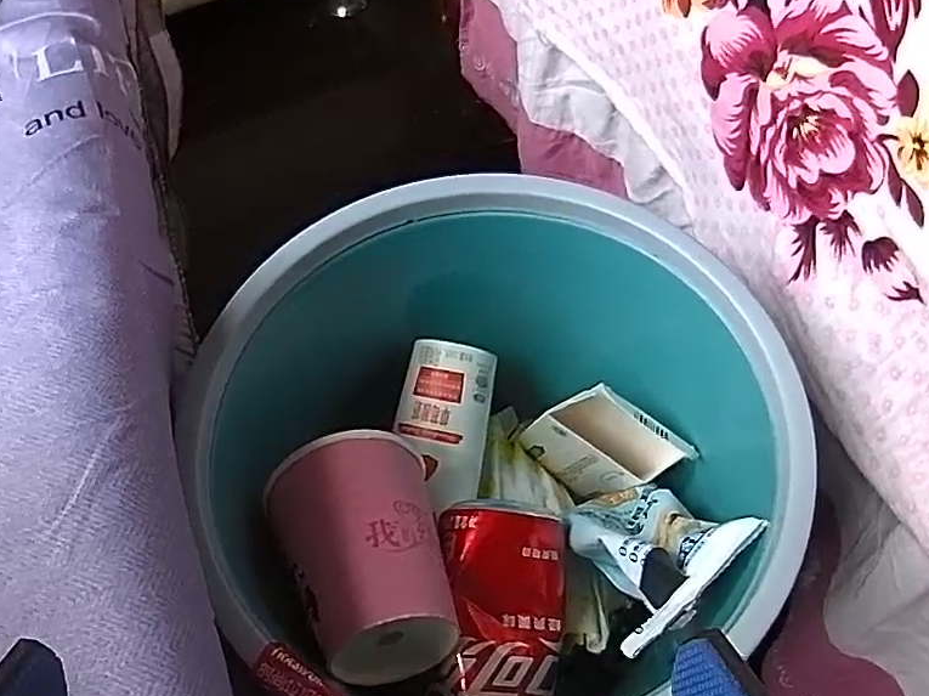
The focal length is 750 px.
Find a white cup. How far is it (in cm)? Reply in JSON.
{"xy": [442, 394], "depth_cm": 35.8}
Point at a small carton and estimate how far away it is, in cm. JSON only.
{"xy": [605, 434], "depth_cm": 34.7}
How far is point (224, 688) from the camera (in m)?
0.194
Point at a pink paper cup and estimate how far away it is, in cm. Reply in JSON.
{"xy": [364, 553], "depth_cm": 28.1}
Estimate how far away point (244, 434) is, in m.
0.310
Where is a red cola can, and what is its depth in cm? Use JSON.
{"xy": [500, 611], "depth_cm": 30.2}
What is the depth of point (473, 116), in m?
1.014
